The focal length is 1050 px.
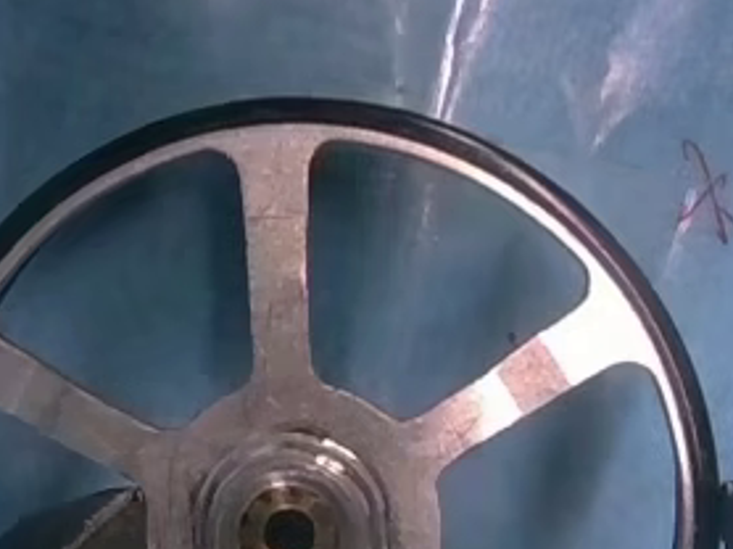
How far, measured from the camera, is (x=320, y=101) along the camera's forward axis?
0.104 m

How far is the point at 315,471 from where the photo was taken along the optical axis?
98 millimetres

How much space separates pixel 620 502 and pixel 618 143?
1.79 inches

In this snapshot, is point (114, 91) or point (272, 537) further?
point (114, 91)

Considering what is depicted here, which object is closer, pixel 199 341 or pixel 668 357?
pixel 668 357

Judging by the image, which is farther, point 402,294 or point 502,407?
point 402,294

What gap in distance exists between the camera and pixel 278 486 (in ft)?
0.321

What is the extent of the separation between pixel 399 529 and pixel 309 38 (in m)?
0.055

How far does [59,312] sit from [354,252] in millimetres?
36

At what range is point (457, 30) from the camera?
122 mm

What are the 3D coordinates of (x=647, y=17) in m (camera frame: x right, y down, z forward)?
(0.032, -0.029, 0.125)

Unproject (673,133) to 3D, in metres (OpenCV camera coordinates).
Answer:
(0.036, -0.016, 0.126)

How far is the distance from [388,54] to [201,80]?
0.021m

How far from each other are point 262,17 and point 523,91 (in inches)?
1.21

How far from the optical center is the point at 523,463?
13.2 centimetres

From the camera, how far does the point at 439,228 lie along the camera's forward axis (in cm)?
12.5

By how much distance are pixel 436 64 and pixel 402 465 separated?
0.158 ft

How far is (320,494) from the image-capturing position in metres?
0.097

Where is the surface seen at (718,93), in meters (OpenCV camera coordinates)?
(0.041, -0.021, 0.127)

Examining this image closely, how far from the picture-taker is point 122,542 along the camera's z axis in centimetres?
8.9

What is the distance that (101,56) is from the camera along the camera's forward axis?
0.389ft
